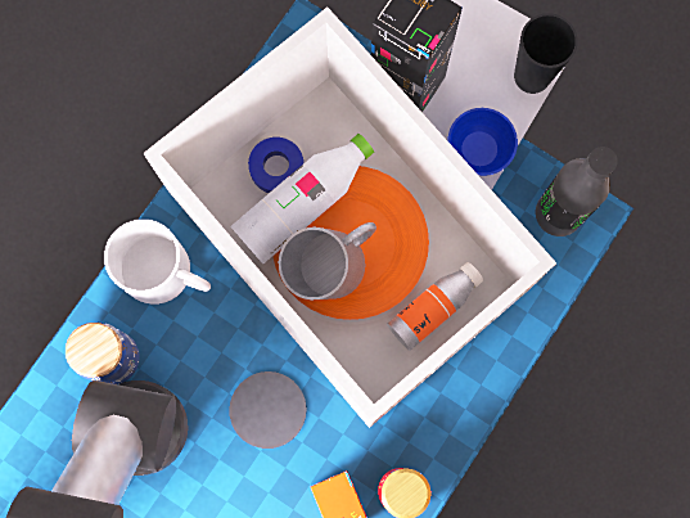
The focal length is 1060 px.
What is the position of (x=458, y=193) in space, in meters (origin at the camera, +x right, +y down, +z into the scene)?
(0.130, -0.075, 1.213)

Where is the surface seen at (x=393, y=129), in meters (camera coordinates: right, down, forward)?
(0.058, -0.153, 1.255)

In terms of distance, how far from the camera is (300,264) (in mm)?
1277

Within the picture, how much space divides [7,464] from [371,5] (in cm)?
119.3

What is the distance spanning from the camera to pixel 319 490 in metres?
1.158

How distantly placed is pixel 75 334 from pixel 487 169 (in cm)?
53.2

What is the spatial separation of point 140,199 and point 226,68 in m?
0.303

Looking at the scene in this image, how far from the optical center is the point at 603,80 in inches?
80.64

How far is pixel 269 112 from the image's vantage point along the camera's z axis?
129.3 centimetres

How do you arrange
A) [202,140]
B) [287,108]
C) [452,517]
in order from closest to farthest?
[202,140] < [287,108] < [452,517]

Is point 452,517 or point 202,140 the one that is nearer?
point 202,140

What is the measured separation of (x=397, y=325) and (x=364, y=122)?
26.8 cm

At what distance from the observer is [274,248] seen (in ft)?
4.085

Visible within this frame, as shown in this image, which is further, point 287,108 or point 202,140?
point 287,108

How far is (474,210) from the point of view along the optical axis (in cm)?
120.3

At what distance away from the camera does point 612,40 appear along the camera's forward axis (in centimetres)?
206.4

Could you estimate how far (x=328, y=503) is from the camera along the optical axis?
115.5 centimetres
